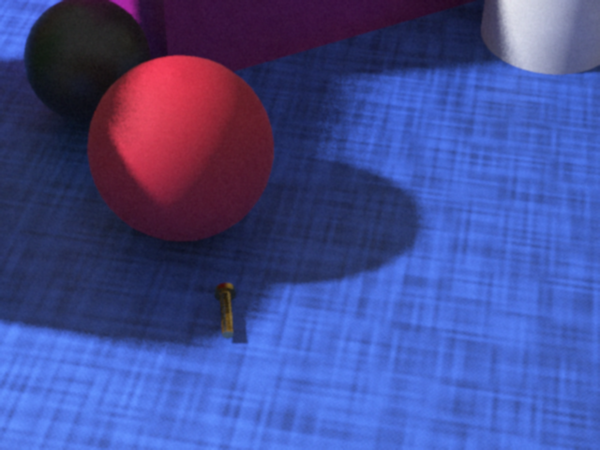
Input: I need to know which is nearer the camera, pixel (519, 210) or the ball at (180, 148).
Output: the ball at (180, 148)
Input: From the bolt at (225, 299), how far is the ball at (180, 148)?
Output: 6 centimeters
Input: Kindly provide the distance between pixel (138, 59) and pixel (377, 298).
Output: 14 centimeters
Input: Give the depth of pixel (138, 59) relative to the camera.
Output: 47 centimeters
